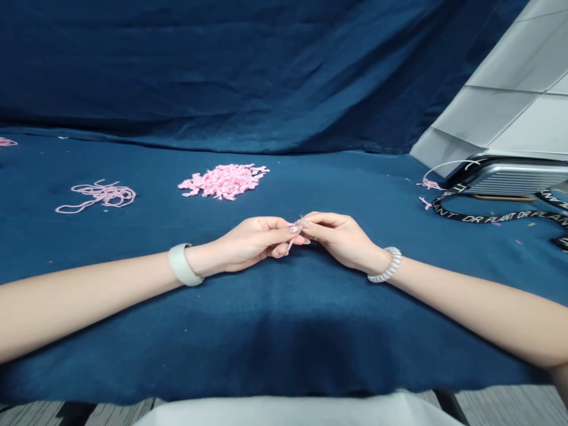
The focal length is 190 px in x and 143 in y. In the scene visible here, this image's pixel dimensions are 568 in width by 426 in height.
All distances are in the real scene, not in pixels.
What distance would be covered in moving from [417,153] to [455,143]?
0.159 metres

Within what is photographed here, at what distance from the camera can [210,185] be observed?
388mm

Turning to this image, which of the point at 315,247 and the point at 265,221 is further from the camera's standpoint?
the point at 315,247

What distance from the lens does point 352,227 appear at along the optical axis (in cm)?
23.4

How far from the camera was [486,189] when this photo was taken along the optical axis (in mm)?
404

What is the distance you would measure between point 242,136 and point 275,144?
0.109 metres

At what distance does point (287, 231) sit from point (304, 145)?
0.459m

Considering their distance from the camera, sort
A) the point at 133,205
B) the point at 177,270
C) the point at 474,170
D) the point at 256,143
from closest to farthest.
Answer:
the point at 177,270 < the point at 133,205 < the point at 474,170 < the point at 256,143

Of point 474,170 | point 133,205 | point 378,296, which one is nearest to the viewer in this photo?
point 378,296

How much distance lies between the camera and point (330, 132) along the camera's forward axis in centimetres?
54.6

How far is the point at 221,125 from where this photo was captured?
0.556 m

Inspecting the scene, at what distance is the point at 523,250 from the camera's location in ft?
1.002

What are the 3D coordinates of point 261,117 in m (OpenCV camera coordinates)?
(-0.062, -0.356, 0.525)

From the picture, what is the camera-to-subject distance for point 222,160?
522mm

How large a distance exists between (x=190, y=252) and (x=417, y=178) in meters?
0.602

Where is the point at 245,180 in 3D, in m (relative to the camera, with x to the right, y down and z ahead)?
(-0.082, -0.094, 0.407)

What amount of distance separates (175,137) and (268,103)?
1.035ft

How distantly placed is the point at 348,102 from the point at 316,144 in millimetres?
157

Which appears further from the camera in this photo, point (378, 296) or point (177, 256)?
point (378, 296)

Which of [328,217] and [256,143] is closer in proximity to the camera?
[328,217]

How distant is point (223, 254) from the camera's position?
0.206 metres

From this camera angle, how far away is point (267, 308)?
20.8cm

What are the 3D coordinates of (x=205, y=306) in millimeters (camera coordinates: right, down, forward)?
(-86, 139, 212)
